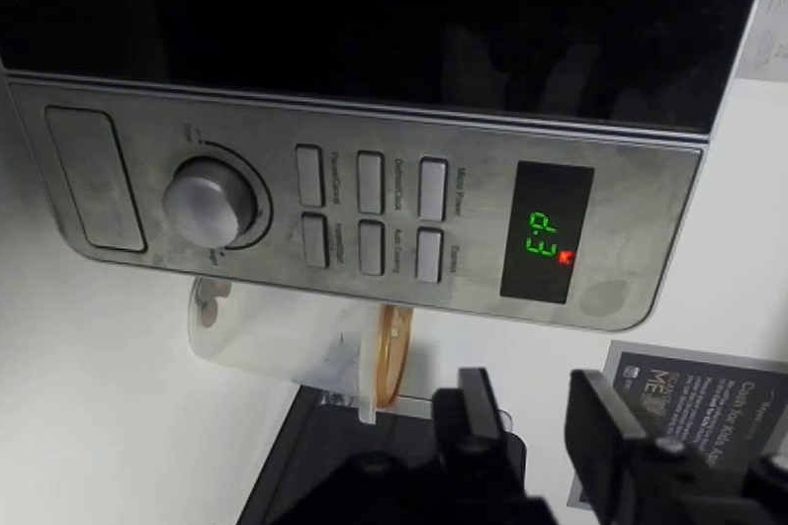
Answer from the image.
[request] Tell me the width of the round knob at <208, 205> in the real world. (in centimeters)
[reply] 3 cm
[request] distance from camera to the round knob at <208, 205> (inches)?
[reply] 10 in
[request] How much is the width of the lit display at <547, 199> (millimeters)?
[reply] 24 mm
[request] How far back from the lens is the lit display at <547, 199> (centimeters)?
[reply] 23 cm
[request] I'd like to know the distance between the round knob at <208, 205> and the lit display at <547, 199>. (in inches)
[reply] 5 in
